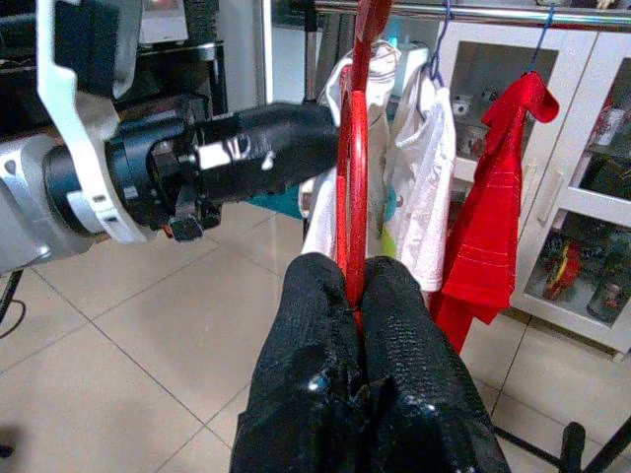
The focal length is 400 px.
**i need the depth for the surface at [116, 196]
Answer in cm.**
17.0

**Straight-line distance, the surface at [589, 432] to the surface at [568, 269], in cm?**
40.3

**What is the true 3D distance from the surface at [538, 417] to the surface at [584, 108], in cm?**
74.8

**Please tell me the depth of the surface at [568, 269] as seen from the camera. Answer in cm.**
108.8

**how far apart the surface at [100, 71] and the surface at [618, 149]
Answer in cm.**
113.3

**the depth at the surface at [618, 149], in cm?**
94.1

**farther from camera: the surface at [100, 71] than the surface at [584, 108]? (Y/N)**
N

